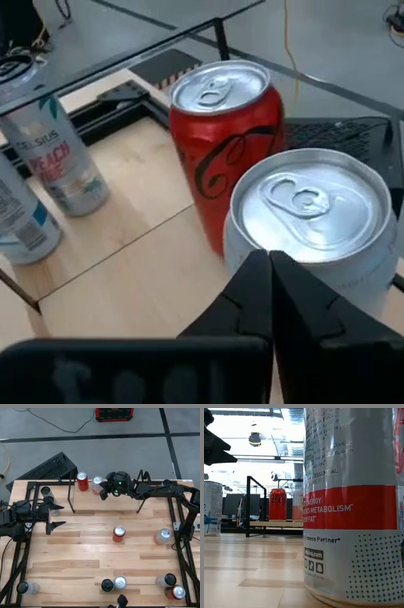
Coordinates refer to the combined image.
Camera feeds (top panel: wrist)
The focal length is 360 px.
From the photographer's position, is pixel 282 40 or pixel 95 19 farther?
pixel 95 19

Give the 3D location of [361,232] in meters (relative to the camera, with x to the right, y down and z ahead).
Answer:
(0.053, 0.010, 0.116)

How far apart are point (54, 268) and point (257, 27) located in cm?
291.7

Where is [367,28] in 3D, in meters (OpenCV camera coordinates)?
(1.149, -1.204, 2.420)

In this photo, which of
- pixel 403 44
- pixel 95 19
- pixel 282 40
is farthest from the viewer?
pixel 95 19

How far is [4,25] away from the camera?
10.822 ft

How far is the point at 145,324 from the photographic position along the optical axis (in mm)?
243

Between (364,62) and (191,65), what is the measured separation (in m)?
1.18

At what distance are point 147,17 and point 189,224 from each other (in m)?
3.64

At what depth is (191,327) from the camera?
64mm

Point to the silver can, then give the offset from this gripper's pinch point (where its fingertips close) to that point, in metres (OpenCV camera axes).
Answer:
(311, 229), offset (0.017, -0.010, 0.014)

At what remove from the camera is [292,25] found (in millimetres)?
2716

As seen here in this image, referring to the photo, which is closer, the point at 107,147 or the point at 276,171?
the point at 276,171

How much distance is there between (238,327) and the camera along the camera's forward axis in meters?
0.06

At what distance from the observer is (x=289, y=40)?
253.8 centimetres

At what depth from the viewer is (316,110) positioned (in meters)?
1.90

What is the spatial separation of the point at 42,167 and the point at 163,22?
128.58 inches

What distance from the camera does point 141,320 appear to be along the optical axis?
0.808 feet
